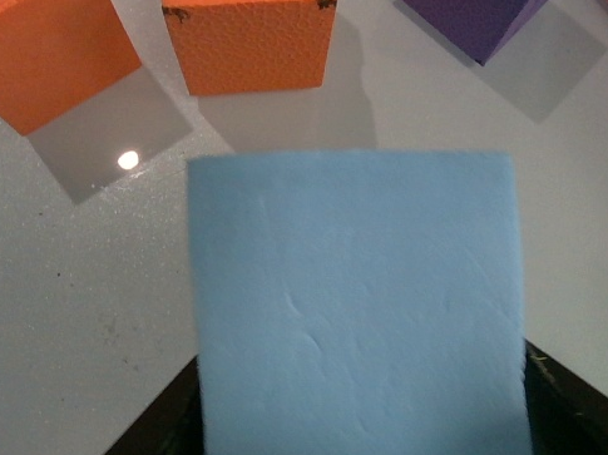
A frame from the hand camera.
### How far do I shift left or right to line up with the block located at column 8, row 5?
4.0 inches to the left.

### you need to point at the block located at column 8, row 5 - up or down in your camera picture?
Up.

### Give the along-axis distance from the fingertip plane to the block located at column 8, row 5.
Around 3.8 inches.

